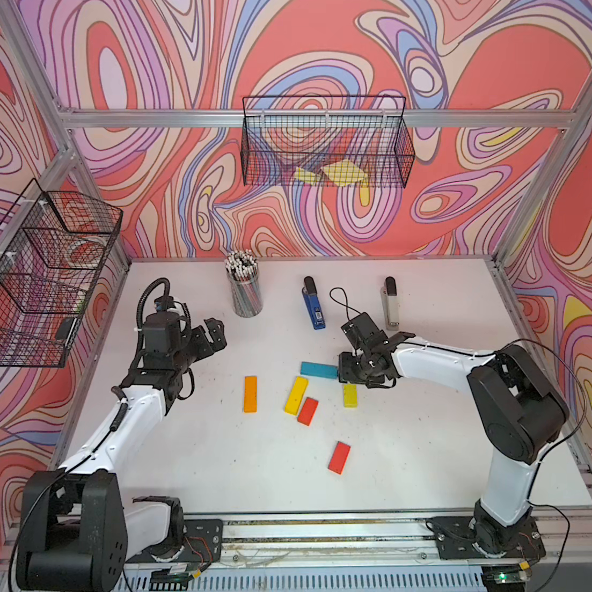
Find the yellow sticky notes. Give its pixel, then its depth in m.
(345, 173), 0.929 m
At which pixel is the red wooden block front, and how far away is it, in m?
(336, 463), 0.838 m
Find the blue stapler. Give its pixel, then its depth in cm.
(310, 290), 109.1 cm
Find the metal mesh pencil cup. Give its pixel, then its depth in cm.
(242, 267), 95.6 cm
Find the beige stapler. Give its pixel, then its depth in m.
(390, 302), 1.078 m
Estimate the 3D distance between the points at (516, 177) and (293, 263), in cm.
67.4
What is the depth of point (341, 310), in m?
1.09
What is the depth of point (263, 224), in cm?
117.1
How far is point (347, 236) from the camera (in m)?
1.21
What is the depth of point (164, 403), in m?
0.61
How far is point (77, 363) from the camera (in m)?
1.01
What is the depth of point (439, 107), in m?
0.93
